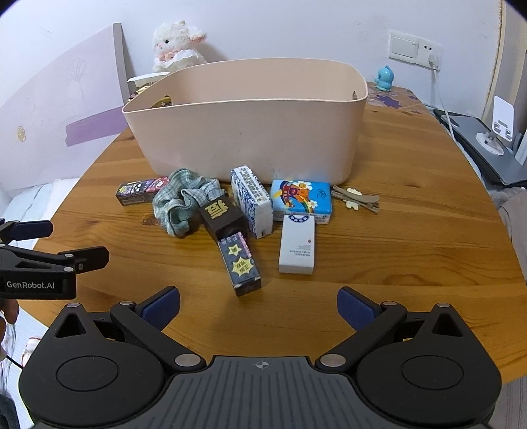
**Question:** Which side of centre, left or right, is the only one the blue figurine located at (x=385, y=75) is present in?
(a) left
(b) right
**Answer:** b

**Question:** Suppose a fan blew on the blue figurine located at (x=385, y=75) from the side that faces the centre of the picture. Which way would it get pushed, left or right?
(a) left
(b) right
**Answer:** b

